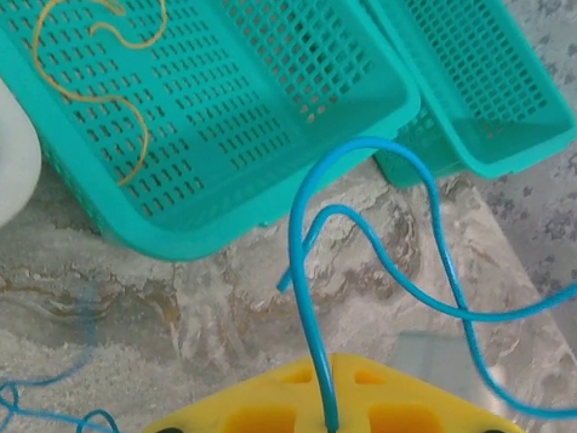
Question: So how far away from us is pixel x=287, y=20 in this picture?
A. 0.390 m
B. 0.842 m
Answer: A. 0.390 m

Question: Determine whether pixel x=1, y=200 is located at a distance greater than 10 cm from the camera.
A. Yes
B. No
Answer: A. Yes

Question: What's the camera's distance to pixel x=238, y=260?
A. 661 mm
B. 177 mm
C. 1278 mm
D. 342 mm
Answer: D. 342 mm

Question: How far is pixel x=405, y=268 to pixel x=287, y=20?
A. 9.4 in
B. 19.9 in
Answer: A. 9.4 in

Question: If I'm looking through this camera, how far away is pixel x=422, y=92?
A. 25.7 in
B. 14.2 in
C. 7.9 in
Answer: B. 14.2 in

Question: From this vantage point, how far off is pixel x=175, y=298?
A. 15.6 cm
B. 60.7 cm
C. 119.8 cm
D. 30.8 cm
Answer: D. 30.8 cm

